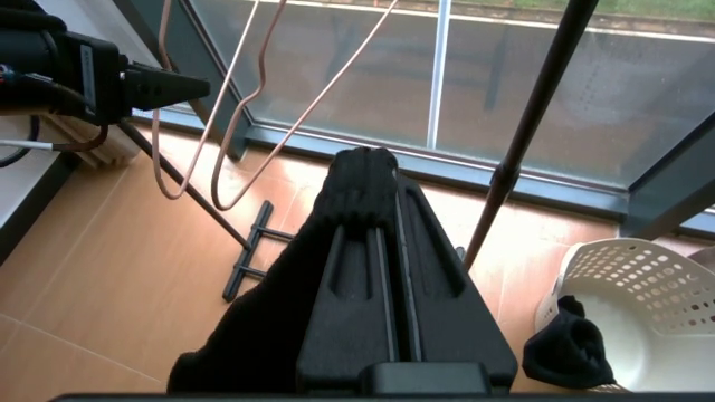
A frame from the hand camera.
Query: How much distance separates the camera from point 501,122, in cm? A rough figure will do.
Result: 113cm
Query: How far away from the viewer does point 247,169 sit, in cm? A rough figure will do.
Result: 155cm
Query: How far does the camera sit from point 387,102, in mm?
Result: 1217mm
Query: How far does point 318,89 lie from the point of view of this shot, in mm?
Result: 1277mm
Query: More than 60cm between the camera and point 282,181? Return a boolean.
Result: True
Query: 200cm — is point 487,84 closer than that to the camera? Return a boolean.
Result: True
